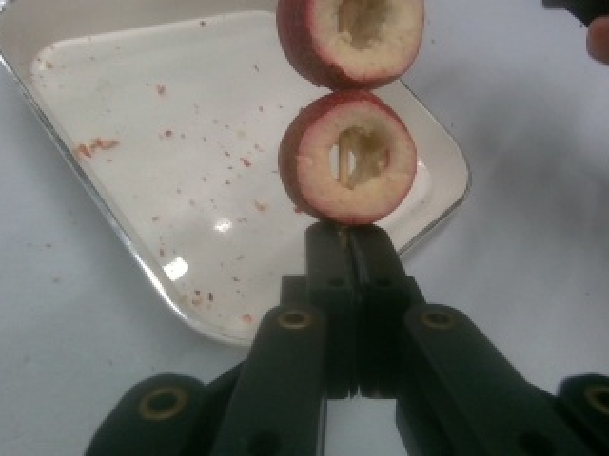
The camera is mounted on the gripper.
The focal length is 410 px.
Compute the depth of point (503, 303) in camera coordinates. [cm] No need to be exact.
~18 cm
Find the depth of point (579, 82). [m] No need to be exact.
~0.35 m
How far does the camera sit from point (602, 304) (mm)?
~213 mm
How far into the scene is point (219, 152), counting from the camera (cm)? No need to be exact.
~16 cm
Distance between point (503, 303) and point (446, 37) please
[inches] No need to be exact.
~8 in
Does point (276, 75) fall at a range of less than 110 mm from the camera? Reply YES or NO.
NO
